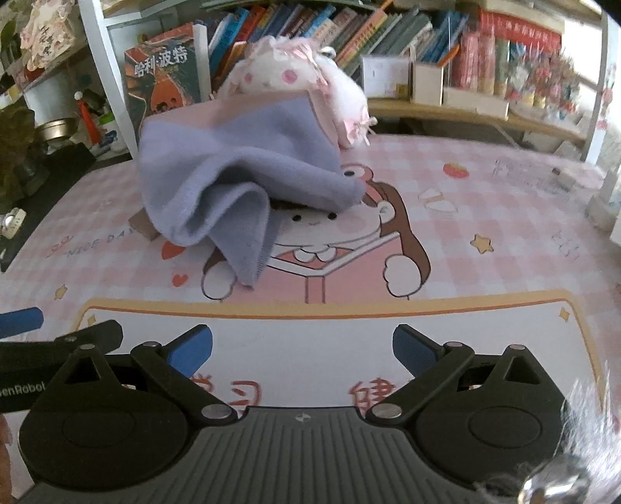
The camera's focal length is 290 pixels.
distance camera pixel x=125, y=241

About 0.318 meters

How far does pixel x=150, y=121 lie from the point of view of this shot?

About 0.284 meters

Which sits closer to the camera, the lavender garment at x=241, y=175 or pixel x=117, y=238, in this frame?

The lavender garment at x=241, y=175

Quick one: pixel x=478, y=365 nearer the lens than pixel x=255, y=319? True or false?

True

